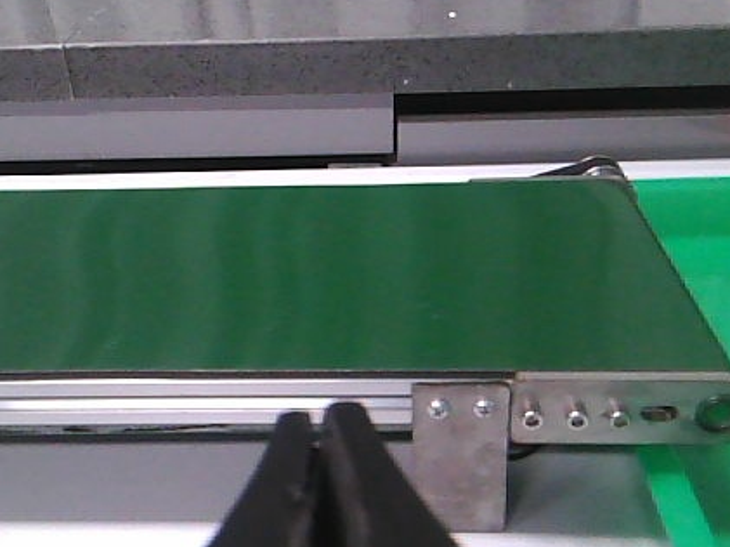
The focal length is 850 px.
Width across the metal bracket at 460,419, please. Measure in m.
Best guess: 0.033 m.
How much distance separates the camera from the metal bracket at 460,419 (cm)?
Roughly 29.7 cm.
